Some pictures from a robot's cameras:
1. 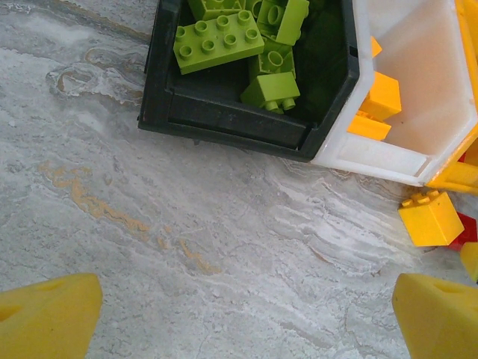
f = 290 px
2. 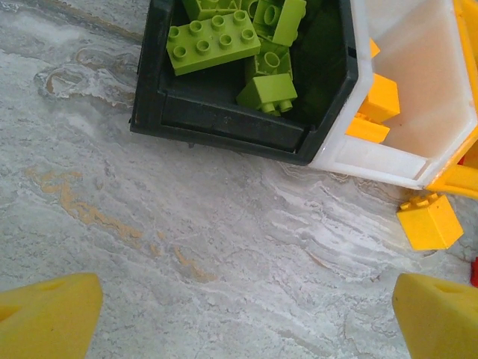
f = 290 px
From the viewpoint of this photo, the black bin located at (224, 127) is 176 millimetres away.
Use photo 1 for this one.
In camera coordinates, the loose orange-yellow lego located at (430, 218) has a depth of 253 millimetres.
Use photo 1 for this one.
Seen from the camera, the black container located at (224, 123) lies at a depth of 181 millimetres.
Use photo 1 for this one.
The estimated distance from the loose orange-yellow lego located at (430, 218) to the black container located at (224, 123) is 201 millimetres.
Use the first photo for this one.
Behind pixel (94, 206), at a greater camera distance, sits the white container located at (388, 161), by 58 millimetres.
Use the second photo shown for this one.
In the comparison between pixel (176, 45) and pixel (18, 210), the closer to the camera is pixel (18, 210).
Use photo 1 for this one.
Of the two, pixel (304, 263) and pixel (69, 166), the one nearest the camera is pixel (69, 166).
